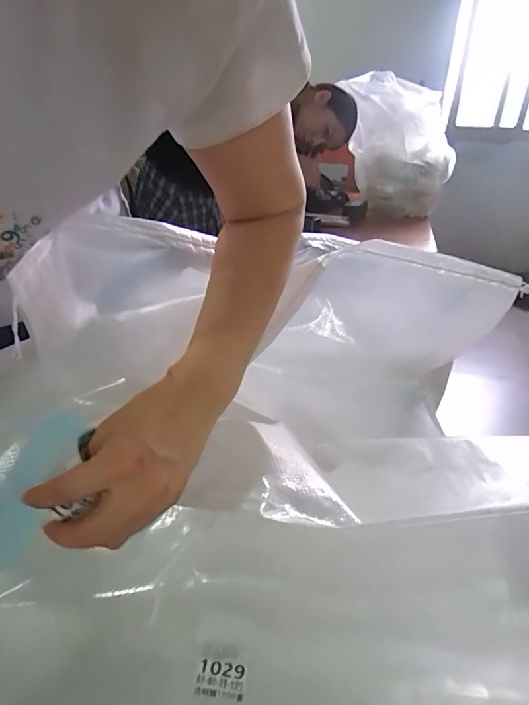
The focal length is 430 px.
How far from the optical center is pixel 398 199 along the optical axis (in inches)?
59.22

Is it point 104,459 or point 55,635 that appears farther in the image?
point 55,635

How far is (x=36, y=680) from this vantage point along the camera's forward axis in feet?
1.270

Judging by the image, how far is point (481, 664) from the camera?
35.9 centimetres

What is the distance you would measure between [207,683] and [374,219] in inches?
58.74

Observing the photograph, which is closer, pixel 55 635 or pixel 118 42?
pixel 118 42

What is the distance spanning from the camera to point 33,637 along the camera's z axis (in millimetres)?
406

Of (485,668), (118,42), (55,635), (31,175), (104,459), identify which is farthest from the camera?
(55,635)

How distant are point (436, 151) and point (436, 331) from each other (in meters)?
1.314

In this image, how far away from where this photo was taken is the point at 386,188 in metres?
1.538

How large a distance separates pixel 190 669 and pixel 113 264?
37.2 cm

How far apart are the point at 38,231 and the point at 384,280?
0.314m

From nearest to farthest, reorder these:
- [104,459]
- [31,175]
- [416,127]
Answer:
[31,175] < [104,459] < [416,127]

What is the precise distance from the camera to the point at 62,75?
199 mm

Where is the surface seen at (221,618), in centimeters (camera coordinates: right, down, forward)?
(-3.9, 24.2, 39.2)

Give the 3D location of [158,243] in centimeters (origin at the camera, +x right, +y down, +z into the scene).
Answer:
(-9.2, -9.5, 37.1)

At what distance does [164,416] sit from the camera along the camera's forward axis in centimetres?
29.4

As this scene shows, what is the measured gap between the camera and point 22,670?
389 mm

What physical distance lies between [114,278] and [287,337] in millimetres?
196

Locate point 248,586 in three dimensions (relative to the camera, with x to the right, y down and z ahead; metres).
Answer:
(-0.015, 0.220, 0.405)

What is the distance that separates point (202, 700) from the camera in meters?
0.370

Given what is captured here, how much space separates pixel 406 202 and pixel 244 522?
138.9cm

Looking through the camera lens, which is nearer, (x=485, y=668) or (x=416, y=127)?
(x=485, y=668)
